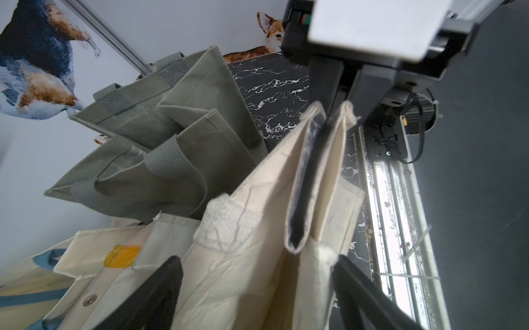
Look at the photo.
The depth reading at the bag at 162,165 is 19.7 centimetres.
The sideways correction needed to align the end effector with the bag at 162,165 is 10.2 centimetres left.
